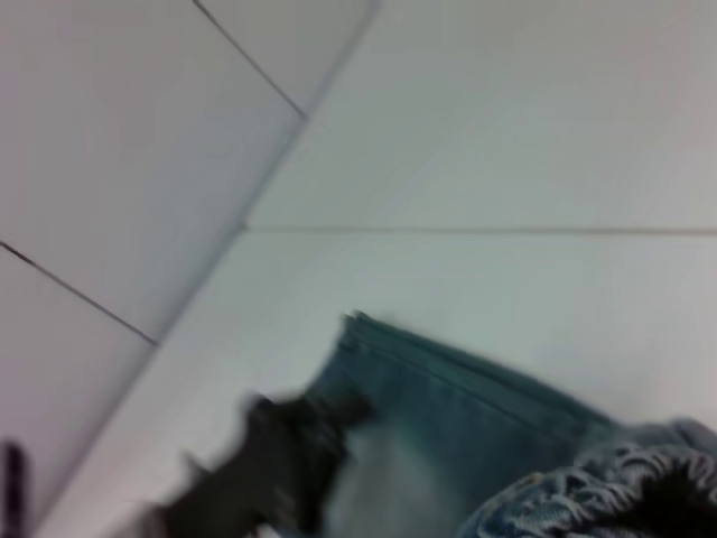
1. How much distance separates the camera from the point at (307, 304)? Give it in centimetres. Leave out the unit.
71.3
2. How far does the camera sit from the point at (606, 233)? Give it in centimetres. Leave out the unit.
50.2
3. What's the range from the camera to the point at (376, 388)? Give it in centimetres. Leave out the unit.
55.9
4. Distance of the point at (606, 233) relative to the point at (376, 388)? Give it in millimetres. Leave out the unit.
216
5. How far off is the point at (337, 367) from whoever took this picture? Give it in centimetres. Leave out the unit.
61.2
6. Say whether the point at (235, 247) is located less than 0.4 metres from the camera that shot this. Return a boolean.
false
